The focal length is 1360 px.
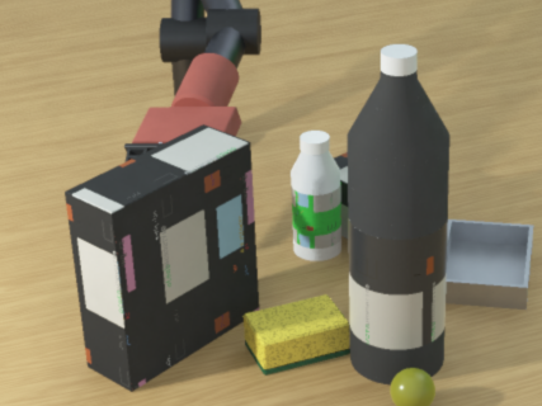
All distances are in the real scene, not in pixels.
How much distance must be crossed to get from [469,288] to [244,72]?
644 millimetres

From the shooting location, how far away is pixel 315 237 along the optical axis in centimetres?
143.0

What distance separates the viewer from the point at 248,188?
1.289 meters

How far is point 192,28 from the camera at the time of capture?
1.581 metres

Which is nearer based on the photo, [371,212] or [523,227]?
[371,212]

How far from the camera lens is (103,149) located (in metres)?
1.698

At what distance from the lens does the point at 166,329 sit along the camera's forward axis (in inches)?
49.73

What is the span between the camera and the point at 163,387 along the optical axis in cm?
125.9

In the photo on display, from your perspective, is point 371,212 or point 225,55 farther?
point 225,55

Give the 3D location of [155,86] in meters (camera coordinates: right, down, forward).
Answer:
(-0.157, -0.158, 1.859)

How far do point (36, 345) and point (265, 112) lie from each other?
22.08 inches

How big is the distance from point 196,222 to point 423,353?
0.238m

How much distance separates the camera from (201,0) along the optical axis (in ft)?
5.178

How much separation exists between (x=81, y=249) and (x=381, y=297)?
0.270m

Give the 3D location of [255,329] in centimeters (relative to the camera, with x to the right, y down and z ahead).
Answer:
(-1.4, 11.8, 127.2)

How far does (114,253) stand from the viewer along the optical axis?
3.878 ft
